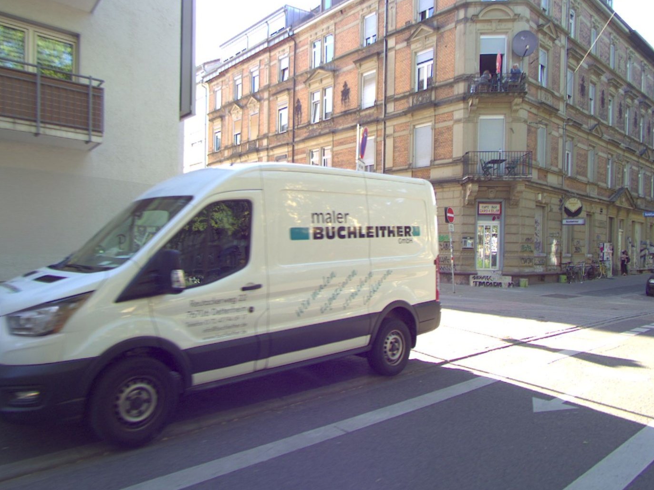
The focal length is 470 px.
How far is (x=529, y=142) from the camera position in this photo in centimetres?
2229

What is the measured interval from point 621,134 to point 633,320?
24662mm

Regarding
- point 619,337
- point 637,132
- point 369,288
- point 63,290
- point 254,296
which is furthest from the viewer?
point 637,132

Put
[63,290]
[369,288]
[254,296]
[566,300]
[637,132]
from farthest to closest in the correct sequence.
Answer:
[637,132]
[566,300]
[369,288]
[254,296]
[63,290]

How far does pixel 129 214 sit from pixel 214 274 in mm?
1167

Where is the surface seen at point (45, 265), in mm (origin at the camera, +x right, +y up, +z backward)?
(-2734, -189, -4433)

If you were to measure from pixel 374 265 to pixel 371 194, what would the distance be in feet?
2.70

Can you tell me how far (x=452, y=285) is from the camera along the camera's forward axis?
20.5 metres

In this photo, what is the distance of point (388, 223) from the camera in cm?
589

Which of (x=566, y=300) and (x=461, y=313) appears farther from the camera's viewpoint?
(x=566, y=300)

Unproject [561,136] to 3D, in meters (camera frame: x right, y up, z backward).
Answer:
(11.72, 5.24, -24.60)

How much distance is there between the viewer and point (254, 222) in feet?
14.8

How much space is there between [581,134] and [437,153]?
9598mm

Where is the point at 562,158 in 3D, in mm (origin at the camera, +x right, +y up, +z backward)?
(11793, 4209, -24702)

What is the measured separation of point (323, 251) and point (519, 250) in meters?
18.9

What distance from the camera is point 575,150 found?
26543 millimetres

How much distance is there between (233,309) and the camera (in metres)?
4.29

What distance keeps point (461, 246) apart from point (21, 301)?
20.4 metres

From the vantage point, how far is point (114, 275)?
365 centimetres

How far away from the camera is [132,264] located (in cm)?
374

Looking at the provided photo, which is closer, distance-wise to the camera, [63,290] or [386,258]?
[63,290]

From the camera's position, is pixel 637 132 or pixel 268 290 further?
pixel 637 132

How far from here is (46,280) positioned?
369cm
